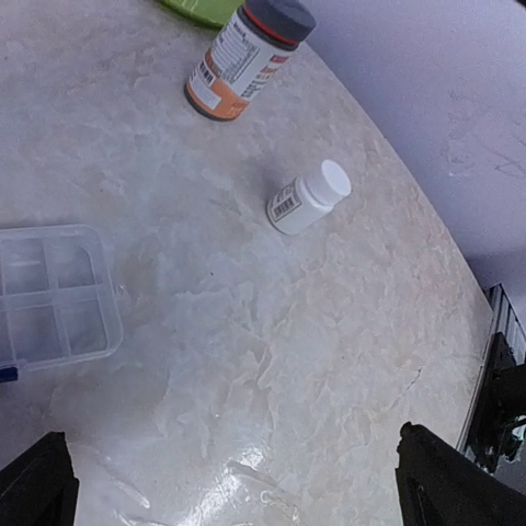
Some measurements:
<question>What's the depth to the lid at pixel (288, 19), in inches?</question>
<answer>8.5 inches</answer>
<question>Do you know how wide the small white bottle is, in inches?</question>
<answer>1.2 inches</answer>
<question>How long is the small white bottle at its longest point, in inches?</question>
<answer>2.5 inches</answer>
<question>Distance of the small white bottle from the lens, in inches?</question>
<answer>9.9 inches</answer>
